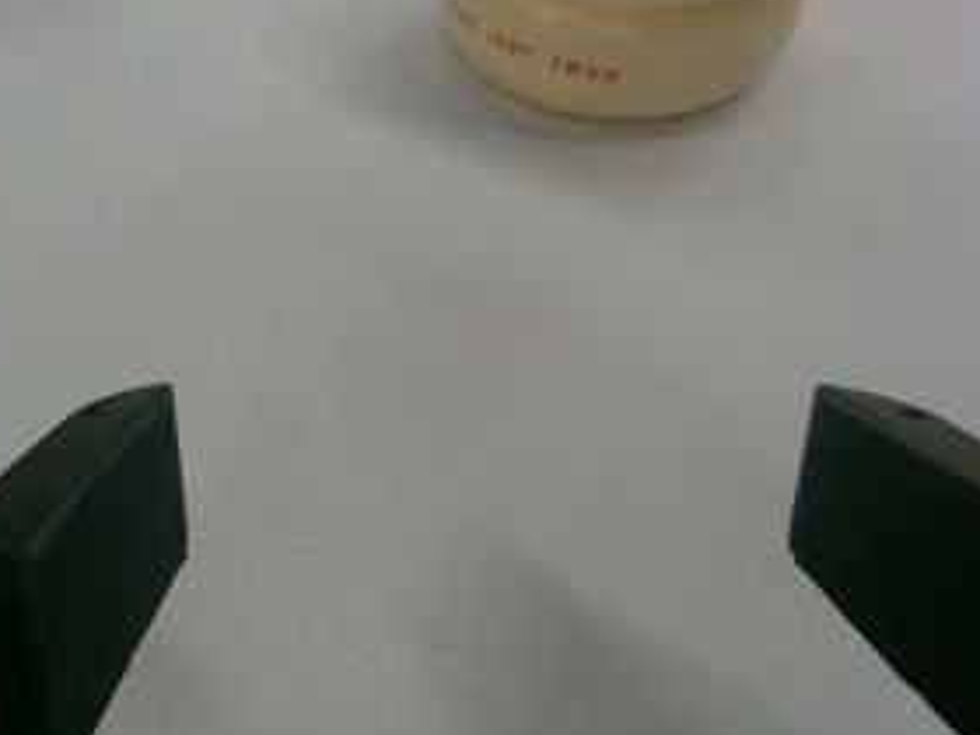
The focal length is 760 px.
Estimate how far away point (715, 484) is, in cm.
15.1
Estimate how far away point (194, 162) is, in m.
0.21
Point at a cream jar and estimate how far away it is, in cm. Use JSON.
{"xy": [621, 36], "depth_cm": 18.7}
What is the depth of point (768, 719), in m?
0.13
